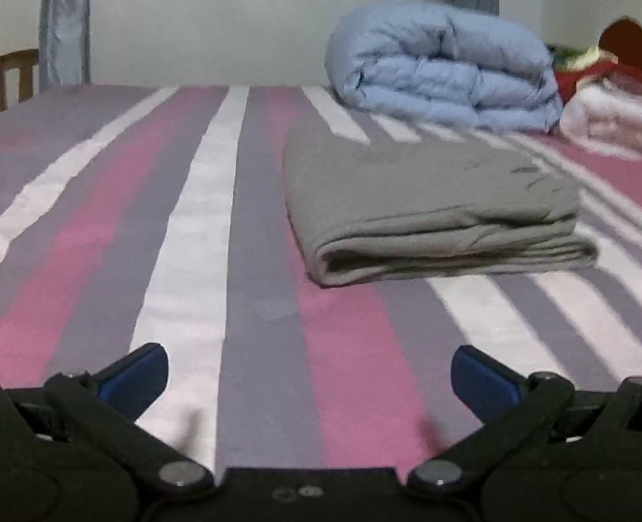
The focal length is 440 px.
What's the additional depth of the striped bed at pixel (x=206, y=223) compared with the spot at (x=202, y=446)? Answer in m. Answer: 0.199 meters
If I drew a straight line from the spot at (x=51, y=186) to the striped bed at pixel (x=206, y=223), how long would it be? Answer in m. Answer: 0.231 meters
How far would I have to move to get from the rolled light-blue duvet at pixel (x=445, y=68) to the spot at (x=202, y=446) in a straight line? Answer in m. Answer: 0.915 meters
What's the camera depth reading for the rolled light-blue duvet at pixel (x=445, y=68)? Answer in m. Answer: 0.866 meters
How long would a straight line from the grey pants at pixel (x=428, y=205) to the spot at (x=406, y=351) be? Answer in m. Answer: 0.123 meters
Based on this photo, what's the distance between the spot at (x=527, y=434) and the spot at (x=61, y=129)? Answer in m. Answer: 0.825 meters
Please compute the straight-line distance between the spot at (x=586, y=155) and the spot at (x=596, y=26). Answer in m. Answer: 1.037 meters
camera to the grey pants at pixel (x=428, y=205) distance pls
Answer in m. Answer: 0.320 meters
